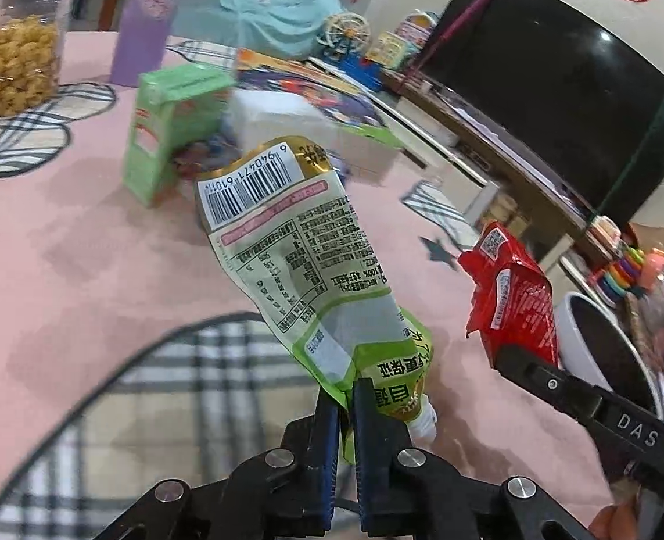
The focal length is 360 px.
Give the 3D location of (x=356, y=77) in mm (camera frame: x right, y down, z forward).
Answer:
(115, -969, 1618)

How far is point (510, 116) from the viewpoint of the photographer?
4.261 feet

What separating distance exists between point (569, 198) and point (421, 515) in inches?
61.57

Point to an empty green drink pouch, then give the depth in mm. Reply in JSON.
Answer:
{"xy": [295, 260], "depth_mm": 104}

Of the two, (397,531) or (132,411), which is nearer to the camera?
(397,531)

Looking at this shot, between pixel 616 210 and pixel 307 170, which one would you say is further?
pixel 616 210

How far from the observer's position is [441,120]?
54.08 inches

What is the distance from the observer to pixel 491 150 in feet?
4.17

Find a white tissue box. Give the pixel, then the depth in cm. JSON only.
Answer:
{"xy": [290, 120], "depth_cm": 18.2}

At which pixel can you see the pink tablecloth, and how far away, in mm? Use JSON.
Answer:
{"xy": [40, 277], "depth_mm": 136}

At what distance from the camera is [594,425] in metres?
0.10

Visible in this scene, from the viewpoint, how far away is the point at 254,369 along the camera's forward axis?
16.1 cm

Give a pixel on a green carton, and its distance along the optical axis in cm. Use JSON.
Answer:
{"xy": [168, 132], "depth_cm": 16.7}

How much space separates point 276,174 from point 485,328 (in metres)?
0.13

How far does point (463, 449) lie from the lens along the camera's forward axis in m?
0.17

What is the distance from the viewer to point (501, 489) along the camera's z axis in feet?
0.20

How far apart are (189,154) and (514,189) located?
1418 millimetres

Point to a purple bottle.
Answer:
[153,10]

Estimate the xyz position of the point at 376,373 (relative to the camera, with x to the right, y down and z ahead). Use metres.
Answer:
(0.015, 0.034, 0.116)

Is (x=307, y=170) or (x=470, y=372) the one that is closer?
(x=307, y=170)

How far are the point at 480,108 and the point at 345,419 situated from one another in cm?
162.2

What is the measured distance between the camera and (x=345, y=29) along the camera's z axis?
1594 millimetres
